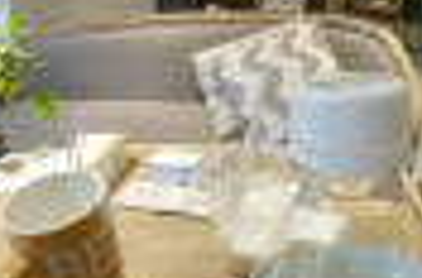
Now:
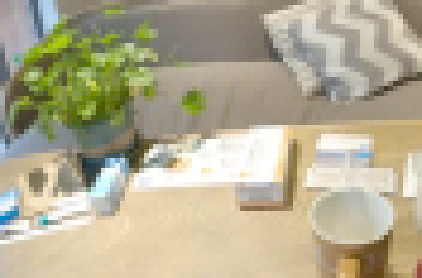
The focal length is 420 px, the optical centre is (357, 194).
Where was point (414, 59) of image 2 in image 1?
hidden
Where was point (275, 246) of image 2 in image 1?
hidden
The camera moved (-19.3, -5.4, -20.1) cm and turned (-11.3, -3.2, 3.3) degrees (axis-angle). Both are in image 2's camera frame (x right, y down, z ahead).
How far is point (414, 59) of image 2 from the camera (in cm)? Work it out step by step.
In image 1: hidden, so can't triangulate
Estimated depth ~ 139.2 cm
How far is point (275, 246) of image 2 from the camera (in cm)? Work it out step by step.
In image 1: hidden, so can't triangulate
Estimated depth ~ 57.4 cm
